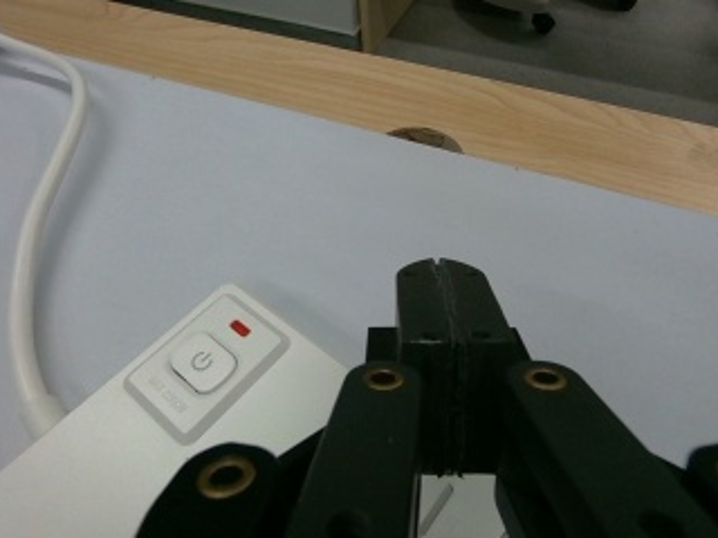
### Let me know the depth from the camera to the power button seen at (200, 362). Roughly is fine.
0.13 m

